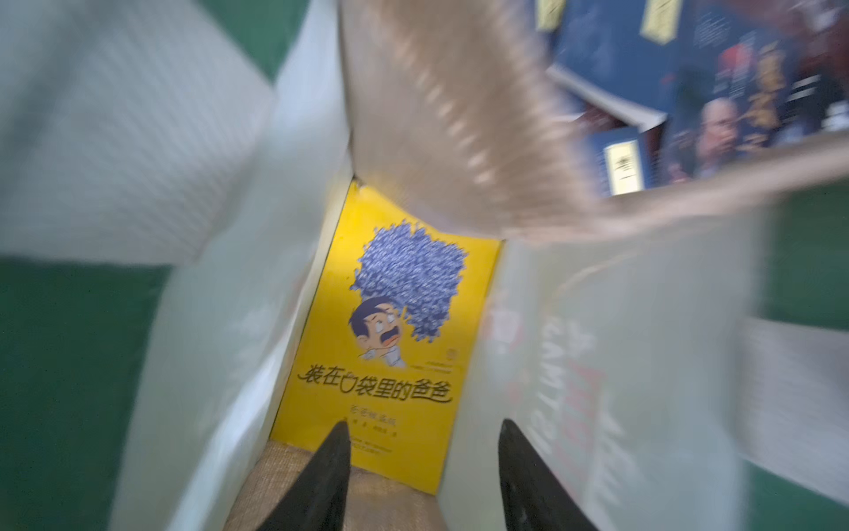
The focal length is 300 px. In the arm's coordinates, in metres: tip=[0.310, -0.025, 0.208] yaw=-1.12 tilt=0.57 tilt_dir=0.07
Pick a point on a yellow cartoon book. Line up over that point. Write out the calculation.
Yellow cartoon book: pixel (390, 330)
Going straight down, the gripper lands at: (379, 337)
Error right in the image ≈ 0.010 m
Error up in the image ≈ 0.005 m
Image right, in the arm's axes = (cos(yaw), sin(yaw)) = (cos(-1.12), sin(-1.12)) = (0.436, -0.900)
Image up, in the arm's axes = (-sin(yaw), cos(yaw)) = (0.900, 0.436)
Move = error right · image right + error up · image up = 0.010 · (0.436, -0.900) + 0.005 · (0.900, 0.436) = (0.009, -0.007) m
New position = tip + move = (0.310, -0.025) + (0.009, -0.007) = (0.319, -0.032) m
Length of the move = √(0.009² + (-0.007)²) = 0.011 m
Lined up before moving (within 0.02 m)? 0.011 < 0.02, so yes
